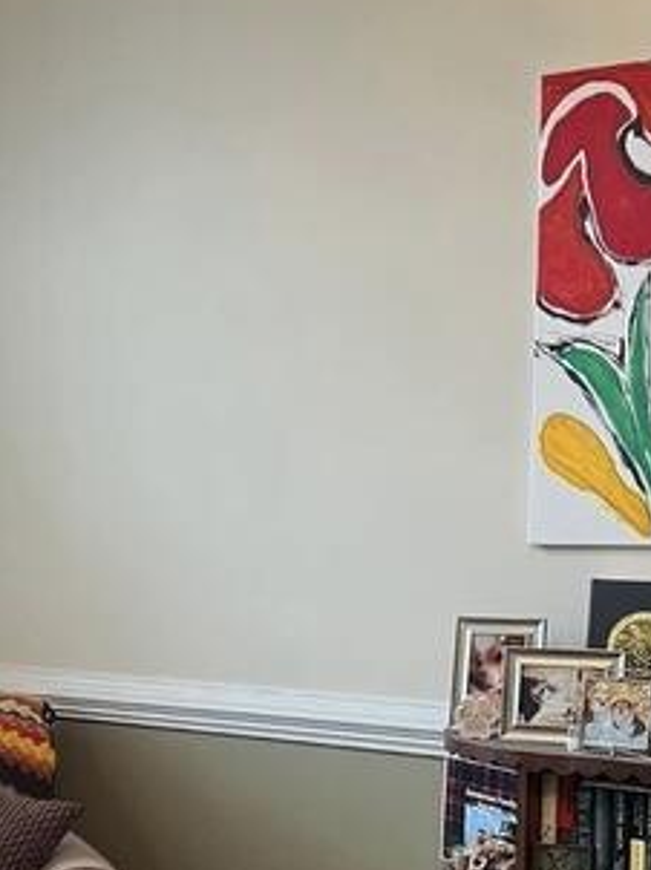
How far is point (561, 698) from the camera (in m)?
3.156
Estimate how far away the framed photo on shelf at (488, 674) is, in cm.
331.4
